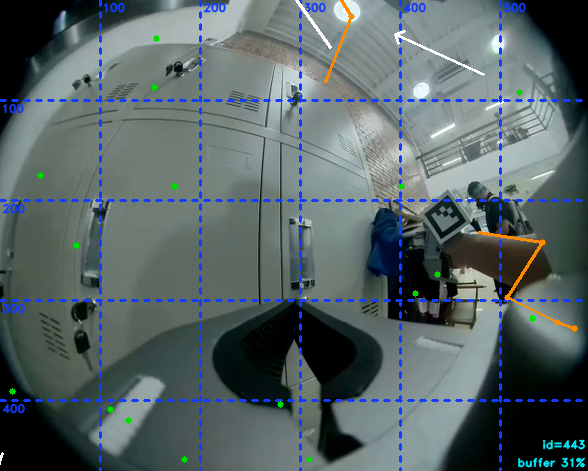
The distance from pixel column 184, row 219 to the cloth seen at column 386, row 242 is 345 millimetres.
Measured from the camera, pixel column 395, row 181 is 1988 millimetres away.
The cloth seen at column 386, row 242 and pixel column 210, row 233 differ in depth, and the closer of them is pixel column 210, row 233.
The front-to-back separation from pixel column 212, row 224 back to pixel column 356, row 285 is 94 millimetres.
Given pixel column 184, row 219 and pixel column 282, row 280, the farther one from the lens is pixel column 282, row 280.
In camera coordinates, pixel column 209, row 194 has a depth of 161 millimetres.
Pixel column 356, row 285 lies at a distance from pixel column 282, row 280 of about 158 millimetres.
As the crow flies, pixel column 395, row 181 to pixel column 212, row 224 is 2738 millimetres.
